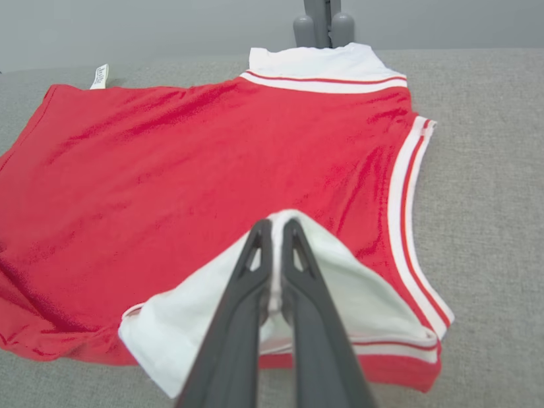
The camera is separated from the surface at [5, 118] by 413 millimeters.
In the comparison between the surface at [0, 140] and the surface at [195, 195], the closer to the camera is the surface at [195, 195].
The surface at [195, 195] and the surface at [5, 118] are 332 millimeters apart.
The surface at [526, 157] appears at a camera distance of 225 millimeters.
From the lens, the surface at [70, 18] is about 717 millimeters away.
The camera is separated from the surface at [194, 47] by 700 millimeters.
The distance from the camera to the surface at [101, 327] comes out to 224 millimeters.
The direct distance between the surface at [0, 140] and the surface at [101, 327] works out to 307 millimeters.
